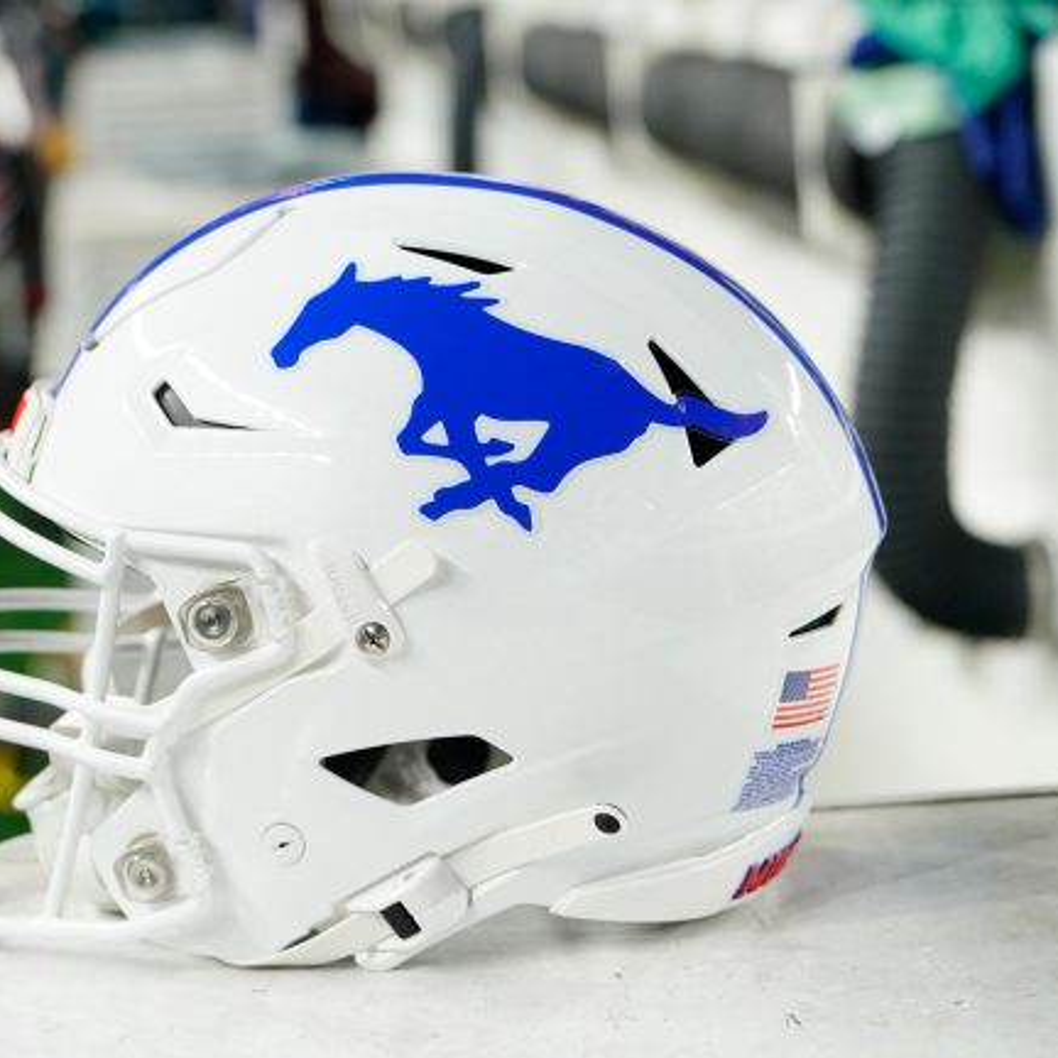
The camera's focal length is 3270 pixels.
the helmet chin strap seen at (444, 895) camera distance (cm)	115.9
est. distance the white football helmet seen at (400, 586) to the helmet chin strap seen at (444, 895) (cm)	11.7
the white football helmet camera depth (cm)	112.3
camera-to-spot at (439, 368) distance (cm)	112.3
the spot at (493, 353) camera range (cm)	112.5
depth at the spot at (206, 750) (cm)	114.6
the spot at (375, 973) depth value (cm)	116.9
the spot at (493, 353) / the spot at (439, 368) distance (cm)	1.9
